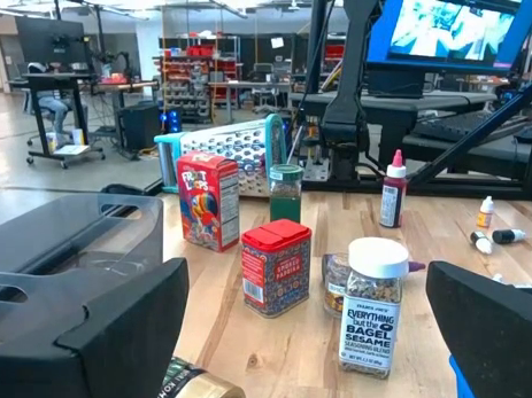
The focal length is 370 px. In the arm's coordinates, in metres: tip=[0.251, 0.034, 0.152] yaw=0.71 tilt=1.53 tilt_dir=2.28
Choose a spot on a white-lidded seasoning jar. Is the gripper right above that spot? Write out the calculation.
White-lidded seasoning jar: pixel (370, 303)
Where the gripper would land: below the image
Offset right in the image: about 0.067 m
Offset up in the image: about 0.158 m
Image right, in the arm's axes = (cos(yaw), sin(yaw)) = (cos(0.71), sin(0.71)) = (0.758, 0.652)
Image up, in the arm's axes = (-sin(yaw), cos(yaw)) = (-0.652, 0.758)
Move = offset right * image right + offset up * image up = 0.067 * (0.758, 0.652) + 0.158 * (-0.652, 0.758) = (-0.052, 0.163) m
Target = tip + move = (0.251, 0.034) + (-0.052, 0.163) = (0.199, 0.197) m
Distance to move = sqrt((-0.052)^2 + 0.163^2) = 0.171 m
Lined up (within 0.02 m)? 0.171 >= 0.02, so no
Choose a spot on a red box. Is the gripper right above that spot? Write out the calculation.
Red box: pixel (275, 266)
Where the gripper would land: below the image
Offset right in the image: about -0.012 m
Offset up in the image: about 0.236 m
Image right, in the arm's axes = (cos(yaw), sin(yaw)) = (cos(0.71), sin(0.71)) = (0.758, 0.652)
Image up, in the arm's axes = (-sin(yaw), cos(yaw)) = (-0.652, 0.758)
Move = offset right * image right + offset up * image up = -0.012 * (0.758, 0.652) + 0.236 * (-0.652, 0.758) = (-0.163, 0.171) m
Target = tip + move = (0.251, 0.034) + (-0.163, 0.171) = (0.088, 0.205) m
Distance to move = sqrt((-0.163)^2 + 0.171^2) = 0.236 m
Lined up (within 0.02 m)? 0.236 >= 0.02, so no
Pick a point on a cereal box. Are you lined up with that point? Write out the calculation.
Cereal box: pixel (209, 200)
Where the gripper would land: below the image
Offset right in the image: about -0.103 m
Offset up in the image: about 0.388 m
Image right, in the arm's axes = (cos(yaw), sin(yaw)) = (cos(0.71), sin(0.71)) = (0.758, 0.652)
Image up, in the arm's axes = (-sin(yaw), cos(yaw)) = (-0.652, 0.758)
Move = offset right * image right + offset up * image up = -0.103 * (0.758, 0.652) + 0.388 * (-0.652, 0.758) = (-0.331, 0.227) m
Target = tip + move = (0.251, 0.034) + (-0.331, 0.227) = (-0.080, 0.261) m
Distance to move = sqrt((-0.331)^2 + 0.227^2) = 0.401 m
Lined up (within 0.02 m)? 0.401 >= 0.02, so no
